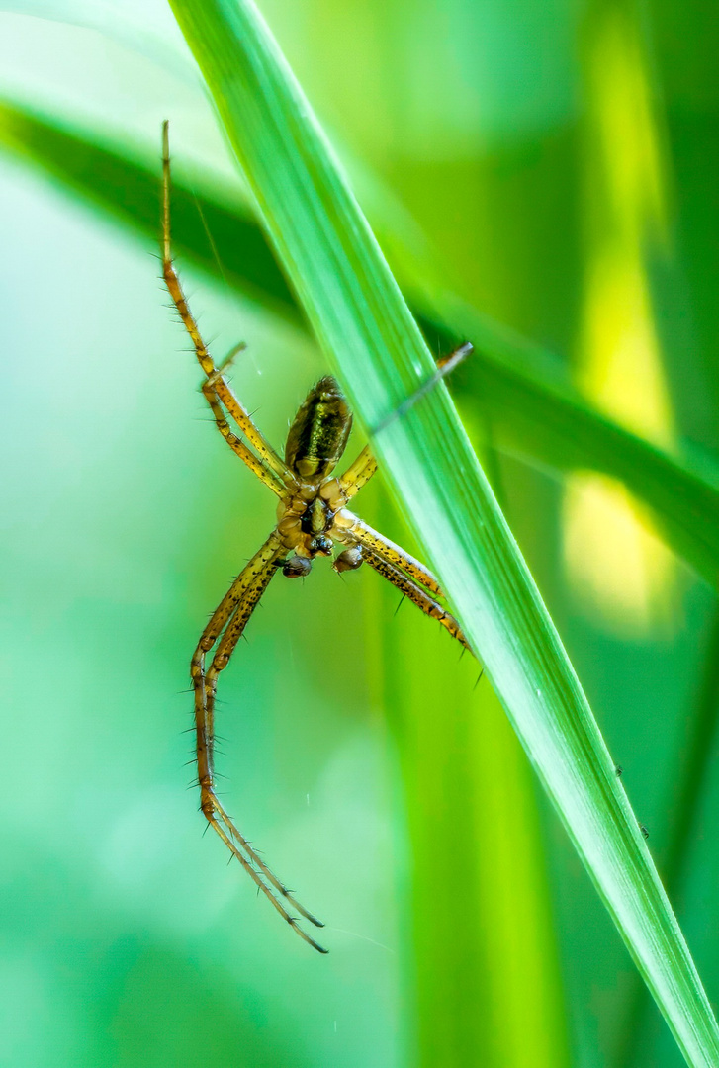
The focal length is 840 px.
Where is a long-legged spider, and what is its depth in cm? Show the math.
Location: (284, 546)
Endpoints: (162, 130), (310, 943)
Span in the image = sqrt((310 - 162)**2 + (943 - 130)**2) = 826 px
Real span ~ 2.4 cm
Depth = focal length * real span / span in the image = 840 * 2.4 / 826 = 2.4 cm
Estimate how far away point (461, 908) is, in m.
0.018
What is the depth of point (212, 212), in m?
0.017
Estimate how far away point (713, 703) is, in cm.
2.1
